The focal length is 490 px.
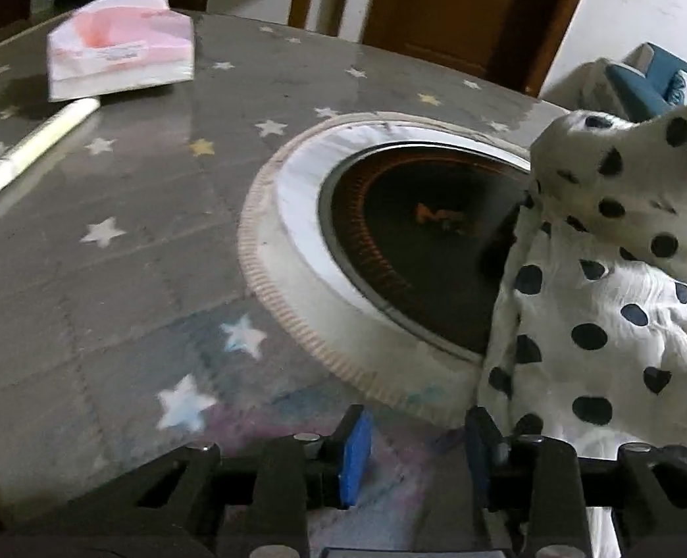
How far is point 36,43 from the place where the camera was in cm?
44.6

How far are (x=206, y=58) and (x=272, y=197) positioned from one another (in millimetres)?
252

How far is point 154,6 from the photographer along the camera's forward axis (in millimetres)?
330

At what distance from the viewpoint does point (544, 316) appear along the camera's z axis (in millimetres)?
231

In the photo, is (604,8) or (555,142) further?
(604,8)

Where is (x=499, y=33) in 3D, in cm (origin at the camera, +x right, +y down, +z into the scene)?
(72.7, -123.3, 211.6)

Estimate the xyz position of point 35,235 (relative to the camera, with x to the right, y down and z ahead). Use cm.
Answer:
(-17.4, -2.6, 23.4)

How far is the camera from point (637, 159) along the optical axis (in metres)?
0.24

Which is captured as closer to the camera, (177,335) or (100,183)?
(177,335)

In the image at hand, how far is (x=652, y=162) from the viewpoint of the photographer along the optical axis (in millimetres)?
230

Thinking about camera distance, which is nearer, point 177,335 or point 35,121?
point 177,335

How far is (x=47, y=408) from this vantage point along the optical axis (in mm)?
168

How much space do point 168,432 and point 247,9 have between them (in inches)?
94.33

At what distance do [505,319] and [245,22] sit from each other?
0.53 meters

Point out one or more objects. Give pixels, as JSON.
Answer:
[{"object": "polka-dot garment", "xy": [626, 297]}]

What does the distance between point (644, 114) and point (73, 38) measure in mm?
1572

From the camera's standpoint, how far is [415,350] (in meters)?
0.23

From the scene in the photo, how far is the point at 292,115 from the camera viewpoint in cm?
38.2
